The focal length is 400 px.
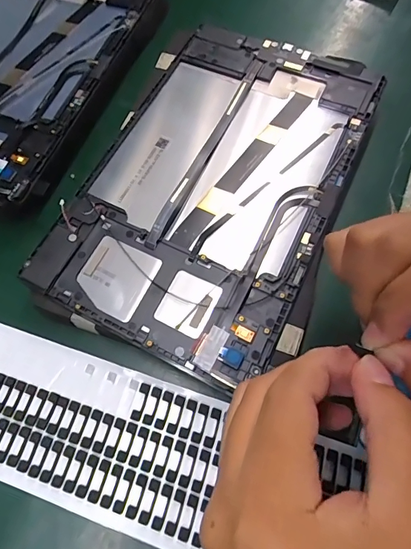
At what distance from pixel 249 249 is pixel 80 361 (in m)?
0.119

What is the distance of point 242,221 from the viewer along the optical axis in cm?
24.4

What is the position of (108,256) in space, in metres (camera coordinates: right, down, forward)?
(-0.059, -0.012, 0.239)

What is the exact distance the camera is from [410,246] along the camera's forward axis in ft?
0.448

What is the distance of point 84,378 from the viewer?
0.239 metres

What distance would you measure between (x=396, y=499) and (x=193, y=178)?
7.59 inches

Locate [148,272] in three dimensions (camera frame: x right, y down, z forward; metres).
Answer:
(-0.033, -0.003, 0.234)

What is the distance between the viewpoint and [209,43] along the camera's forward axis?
0.293 m

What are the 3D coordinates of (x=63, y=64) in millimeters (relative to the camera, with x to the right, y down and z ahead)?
(-112, -166, 297)

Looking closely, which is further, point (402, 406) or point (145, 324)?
point (145, 324)

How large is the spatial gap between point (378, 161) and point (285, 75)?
0.298 ft

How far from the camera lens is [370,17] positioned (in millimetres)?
333

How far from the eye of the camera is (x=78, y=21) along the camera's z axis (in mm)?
315

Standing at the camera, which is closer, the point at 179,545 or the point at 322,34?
the point at 179,545

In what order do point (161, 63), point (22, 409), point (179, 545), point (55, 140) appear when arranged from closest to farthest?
point (179, 545), point (22, 409), point (55, 140), point (161, 63)

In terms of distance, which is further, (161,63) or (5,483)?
(161,63)

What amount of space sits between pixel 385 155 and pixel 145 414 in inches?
9.26

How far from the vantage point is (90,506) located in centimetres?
21.7

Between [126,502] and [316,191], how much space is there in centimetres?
20.0

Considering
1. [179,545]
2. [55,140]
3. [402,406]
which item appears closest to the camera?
[402,406]

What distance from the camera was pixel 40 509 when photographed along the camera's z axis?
0.713 feet

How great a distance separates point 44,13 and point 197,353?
310mm

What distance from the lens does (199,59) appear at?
288mm
